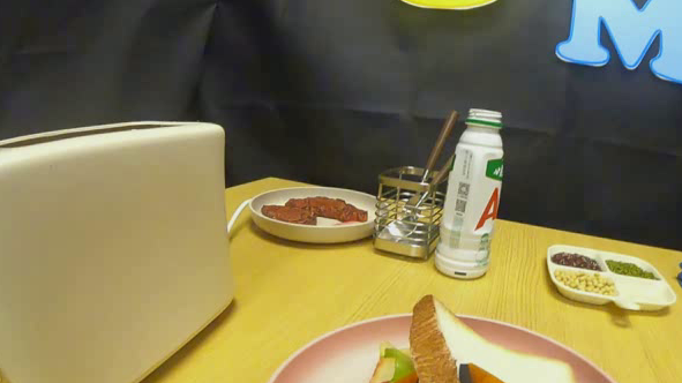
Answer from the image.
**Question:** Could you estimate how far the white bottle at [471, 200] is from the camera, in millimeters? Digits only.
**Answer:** 364

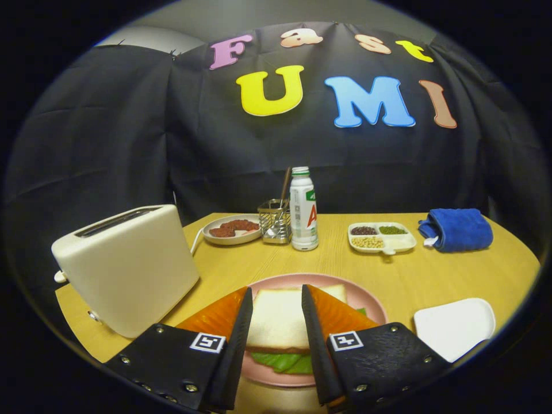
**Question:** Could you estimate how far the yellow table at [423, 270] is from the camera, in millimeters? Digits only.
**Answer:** 252

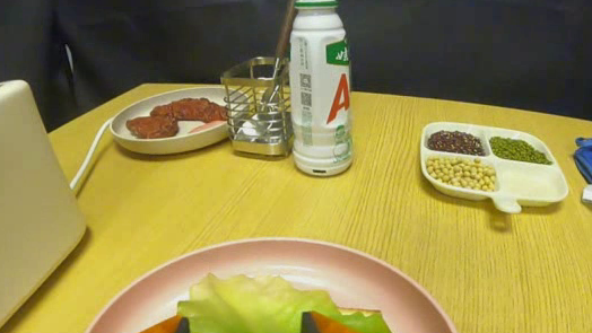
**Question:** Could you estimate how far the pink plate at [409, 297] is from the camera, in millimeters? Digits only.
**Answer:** 195

